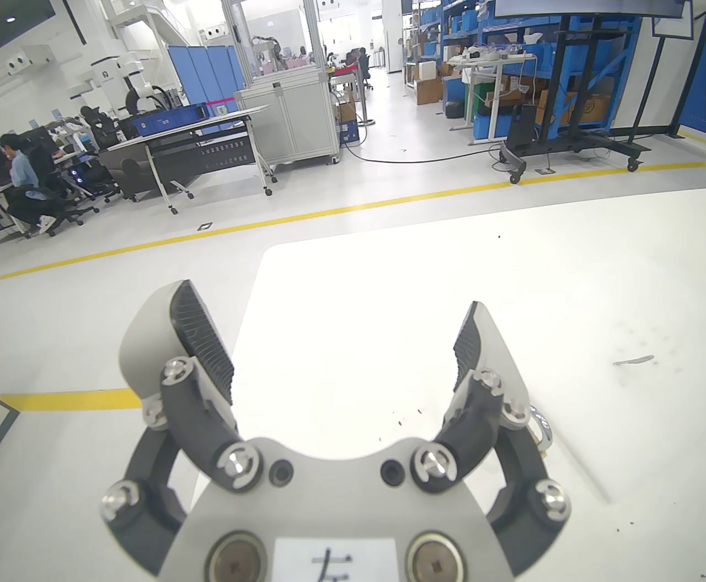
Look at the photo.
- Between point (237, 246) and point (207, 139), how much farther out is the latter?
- 1.4 feet
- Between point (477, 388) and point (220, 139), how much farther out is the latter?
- 7.6 feet
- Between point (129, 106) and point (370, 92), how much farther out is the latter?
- 10.0 feet
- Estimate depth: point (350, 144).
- 11.7 feet
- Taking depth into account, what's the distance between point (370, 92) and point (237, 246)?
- 19.0 feet
